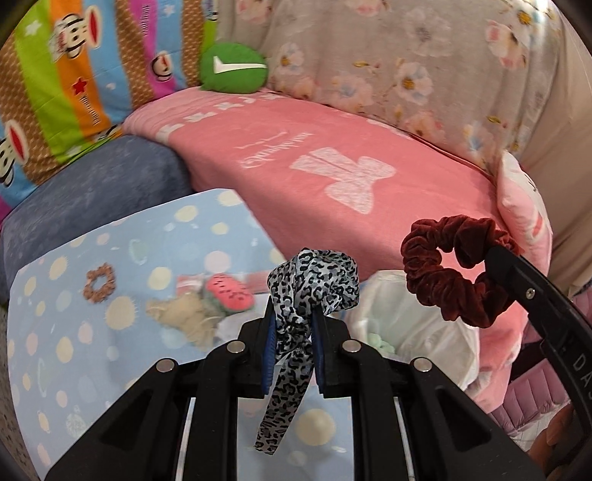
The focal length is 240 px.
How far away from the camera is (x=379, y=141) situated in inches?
29.14

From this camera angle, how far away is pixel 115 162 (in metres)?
0.59

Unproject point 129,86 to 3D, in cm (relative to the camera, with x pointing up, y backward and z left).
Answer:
(62.2, -61.3, 66.8)

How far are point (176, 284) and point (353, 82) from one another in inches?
39.14

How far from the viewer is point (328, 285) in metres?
0.11

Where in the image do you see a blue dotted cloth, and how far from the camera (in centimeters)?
[102, 337], 25.1 centimeters

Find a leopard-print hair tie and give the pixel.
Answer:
(312, 283)

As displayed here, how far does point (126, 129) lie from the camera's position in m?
0.72

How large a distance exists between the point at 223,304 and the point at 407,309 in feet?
1.24

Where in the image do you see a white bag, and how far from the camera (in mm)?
(415, 329), 460 mm

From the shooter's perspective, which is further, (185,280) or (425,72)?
(425,72)

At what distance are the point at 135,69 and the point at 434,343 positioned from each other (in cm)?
131.4

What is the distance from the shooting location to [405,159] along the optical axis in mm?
676

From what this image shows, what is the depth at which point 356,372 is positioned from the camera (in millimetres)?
66

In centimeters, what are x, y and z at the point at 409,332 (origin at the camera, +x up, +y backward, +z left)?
(-21.4, -47.3, -26.6)

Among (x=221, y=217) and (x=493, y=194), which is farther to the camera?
(x=493, y=194)

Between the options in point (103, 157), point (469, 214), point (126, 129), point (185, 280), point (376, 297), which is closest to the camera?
point (185, 280)

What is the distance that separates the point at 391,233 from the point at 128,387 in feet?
1.73

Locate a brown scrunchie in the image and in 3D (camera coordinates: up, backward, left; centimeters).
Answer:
(99, 285), at (-8.1, -30.6, 35.3)

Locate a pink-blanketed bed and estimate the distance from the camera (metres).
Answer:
(331, 165), 0.570 metres

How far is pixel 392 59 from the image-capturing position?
656mm

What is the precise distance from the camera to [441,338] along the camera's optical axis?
15.35 inches

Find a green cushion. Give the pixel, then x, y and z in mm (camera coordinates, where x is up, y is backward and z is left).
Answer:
(234, 68), at (850, -900, 303)
